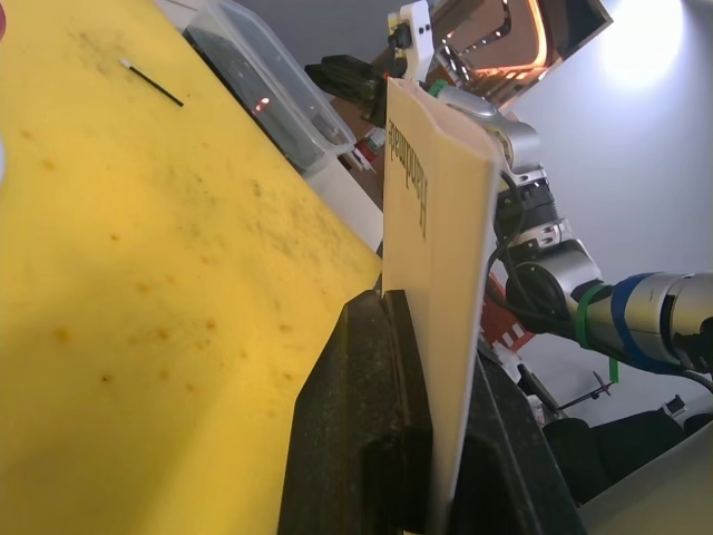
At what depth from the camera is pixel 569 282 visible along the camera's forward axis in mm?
410

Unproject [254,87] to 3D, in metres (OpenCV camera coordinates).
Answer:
(-0.095, -0.169, 0.428)

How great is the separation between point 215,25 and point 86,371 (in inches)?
14.68

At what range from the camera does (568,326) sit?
40.8cm

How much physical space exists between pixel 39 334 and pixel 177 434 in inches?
2.27

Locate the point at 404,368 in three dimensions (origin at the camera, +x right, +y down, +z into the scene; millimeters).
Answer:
(7, 15, 64)

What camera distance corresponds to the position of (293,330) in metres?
0.266

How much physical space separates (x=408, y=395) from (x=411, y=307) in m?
0.016

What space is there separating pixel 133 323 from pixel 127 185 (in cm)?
8.1

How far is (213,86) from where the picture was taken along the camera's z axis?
384mm

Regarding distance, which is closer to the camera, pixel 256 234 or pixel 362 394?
pixel 362 394

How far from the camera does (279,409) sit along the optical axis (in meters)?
0.216

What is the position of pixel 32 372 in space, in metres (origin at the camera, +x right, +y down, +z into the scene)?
(-0.097, 0.033, 0.133)

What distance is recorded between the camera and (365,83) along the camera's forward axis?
434 millimetres

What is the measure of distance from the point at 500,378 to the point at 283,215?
0.962 ft

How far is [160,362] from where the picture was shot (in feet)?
0.573

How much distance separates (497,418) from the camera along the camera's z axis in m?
0.061

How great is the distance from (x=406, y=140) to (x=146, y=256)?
0.533 ft

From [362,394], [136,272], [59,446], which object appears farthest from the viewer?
[136,272]

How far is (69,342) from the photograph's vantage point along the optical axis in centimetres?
14.8

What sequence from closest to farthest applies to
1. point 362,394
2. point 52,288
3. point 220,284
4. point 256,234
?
point 362,394, point 52,288, point 220,284, point 256,234

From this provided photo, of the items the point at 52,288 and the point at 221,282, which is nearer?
the point at 52,288
